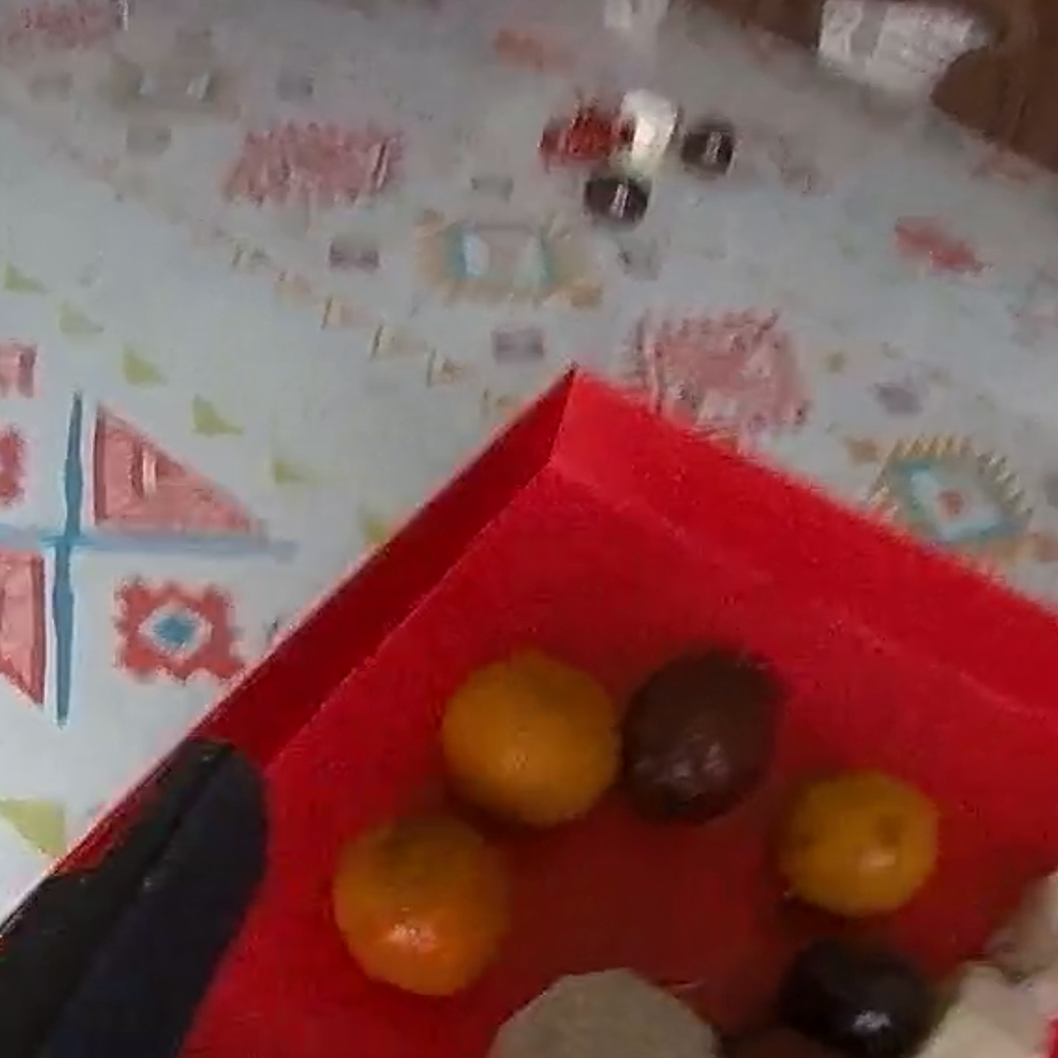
Operator: If the dark wrinkled fruit at (696, 737) and the large orange at (530, 737) were packed into a tray keeping their left-to-right order from the photo, which end would the dark wrinkled fruit at (696, 737) go in, left or right? Return JSON.
Robot: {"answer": "right"}
Operator: Would pulling the dark wrinkled fruit at (696, 737) to the right bring it closer to the centre of the photo? Return JSON.
Robot: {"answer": "no"}
